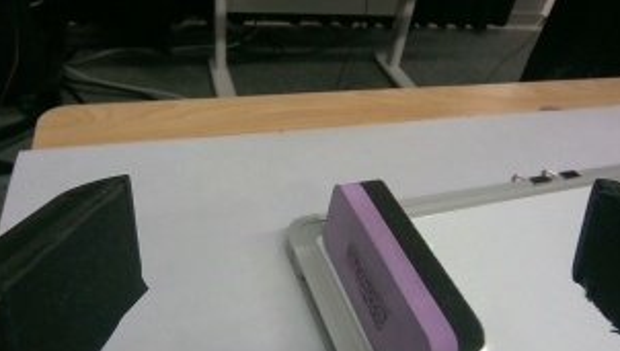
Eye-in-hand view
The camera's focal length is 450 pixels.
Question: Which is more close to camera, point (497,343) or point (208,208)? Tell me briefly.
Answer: Should be point (497,343).

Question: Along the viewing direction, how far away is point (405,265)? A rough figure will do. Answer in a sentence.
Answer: I'd estimate 209 mm.

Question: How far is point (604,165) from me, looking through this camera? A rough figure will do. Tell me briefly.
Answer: Maybe 407 mm.

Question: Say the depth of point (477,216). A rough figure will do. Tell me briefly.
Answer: Around 319 mm.

